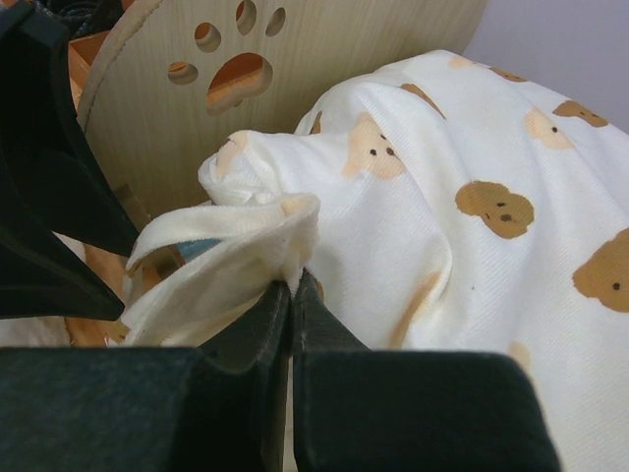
- What is the true 3D distance from pixel column 559, row 72 to pixel column 390, row 90? Measure in inches. Tell me briefly.
- approx 11.6 in
- please estimate depth for pixel column 482, row 343
Measure in inches. Answer in a sentence.
- I'd say 5.6 in.
- Please tell me the depth of pixel column 519, row 386 as seen from the camera. Measure in inches. Tell me briefly.
- Close to 1.3 in.
- Which is more close to camera, pixel column 545, row 163 or pixel column 559, row 72? Answer in a sentence.
- Pixel column 545, row 163 is the nearer one.
